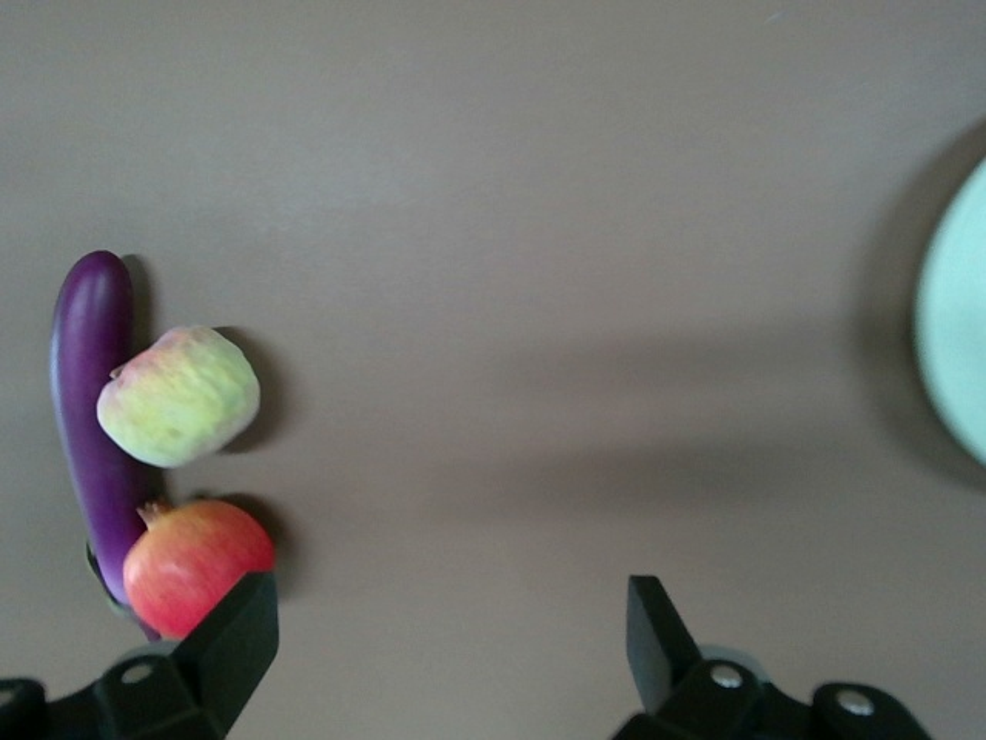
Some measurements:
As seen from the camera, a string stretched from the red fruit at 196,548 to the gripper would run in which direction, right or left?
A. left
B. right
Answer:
B.
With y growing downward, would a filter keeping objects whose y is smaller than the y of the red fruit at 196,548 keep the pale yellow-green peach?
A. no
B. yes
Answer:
B.
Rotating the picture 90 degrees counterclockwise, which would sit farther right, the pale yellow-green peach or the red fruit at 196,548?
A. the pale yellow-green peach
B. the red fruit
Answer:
B.
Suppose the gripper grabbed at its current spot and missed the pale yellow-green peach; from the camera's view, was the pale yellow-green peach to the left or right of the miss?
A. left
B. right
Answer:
A.
